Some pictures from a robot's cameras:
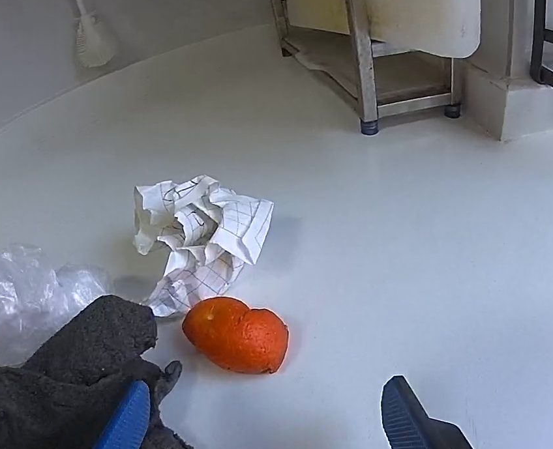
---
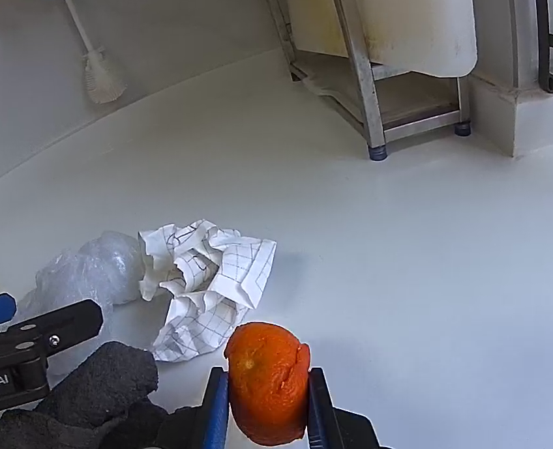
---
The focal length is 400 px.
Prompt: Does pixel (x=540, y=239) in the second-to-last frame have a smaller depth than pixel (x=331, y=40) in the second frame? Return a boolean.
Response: True

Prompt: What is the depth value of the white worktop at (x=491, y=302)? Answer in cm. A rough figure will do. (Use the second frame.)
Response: 16 centimeters.

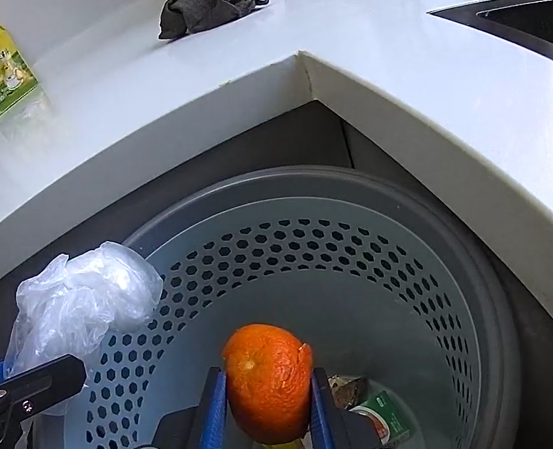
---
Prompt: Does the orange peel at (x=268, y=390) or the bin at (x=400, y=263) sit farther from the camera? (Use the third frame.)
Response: The bin.

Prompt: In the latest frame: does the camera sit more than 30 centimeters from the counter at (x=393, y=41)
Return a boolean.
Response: False

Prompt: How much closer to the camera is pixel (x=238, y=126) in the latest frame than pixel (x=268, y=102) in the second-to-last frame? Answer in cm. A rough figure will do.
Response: 15 centimeters.

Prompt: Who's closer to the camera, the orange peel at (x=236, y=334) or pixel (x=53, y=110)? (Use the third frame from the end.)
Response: The orange peel at (x=236, y=334).

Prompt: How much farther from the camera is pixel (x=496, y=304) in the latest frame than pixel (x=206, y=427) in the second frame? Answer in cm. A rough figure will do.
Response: 6 centimeters.

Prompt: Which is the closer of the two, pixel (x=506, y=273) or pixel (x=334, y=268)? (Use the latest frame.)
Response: Pixel (x=506, y=273).

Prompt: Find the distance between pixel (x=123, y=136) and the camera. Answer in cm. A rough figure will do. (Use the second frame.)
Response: 43 centimeters.

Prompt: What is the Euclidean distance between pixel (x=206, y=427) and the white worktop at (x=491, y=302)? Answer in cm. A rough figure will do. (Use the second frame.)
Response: 14 centimeters.

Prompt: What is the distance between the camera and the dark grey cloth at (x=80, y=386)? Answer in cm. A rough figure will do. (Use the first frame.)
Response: 12 centimeters.

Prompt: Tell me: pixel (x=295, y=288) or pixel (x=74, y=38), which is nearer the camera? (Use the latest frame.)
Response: Pixel (x=295, y=288).

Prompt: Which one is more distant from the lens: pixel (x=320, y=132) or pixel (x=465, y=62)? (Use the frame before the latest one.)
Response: Pixel (x=320, y=132).

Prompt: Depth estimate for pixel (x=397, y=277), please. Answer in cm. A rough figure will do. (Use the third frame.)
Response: 25 centimeters.

